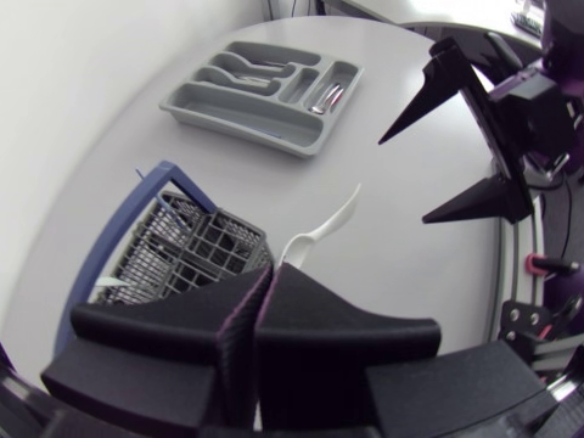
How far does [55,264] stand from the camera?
1.366 ft

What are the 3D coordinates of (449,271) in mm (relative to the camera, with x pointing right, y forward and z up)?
(221, 338, -78)

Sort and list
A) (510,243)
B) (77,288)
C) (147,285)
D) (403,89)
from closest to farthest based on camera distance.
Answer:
(77,288) < (147,285) < (510,243) < (403,89)

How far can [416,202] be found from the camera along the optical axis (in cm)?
39.4

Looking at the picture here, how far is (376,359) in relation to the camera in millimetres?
43

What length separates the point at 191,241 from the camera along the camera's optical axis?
27.0cm

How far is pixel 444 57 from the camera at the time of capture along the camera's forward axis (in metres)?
0.15

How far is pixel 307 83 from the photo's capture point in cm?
53.1

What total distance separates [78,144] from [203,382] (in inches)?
29.48

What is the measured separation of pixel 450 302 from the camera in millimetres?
319

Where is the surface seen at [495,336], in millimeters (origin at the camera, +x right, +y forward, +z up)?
(258, 257, -156)

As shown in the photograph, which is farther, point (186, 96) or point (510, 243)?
point (186, 96)

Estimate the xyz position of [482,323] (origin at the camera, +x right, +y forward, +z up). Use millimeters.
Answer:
(263, 297, -150)

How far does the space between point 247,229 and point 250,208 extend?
15.6cm

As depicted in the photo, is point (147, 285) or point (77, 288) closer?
point (77, 288)

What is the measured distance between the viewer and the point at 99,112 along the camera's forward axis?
1.818 ft

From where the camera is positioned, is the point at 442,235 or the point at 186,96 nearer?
the point at 442,235

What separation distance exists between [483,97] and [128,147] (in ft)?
2.11

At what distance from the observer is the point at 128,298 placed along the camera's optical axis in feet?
0.82

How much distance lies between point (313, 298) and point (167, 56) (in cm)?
91.2

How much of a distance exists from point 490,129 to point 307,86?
44.0 cm

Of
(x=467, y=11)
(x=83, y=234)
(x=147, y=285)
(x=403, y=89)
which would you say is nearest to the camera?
(x=147, y=285)

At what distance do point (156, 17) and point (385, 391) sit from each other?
0.92m
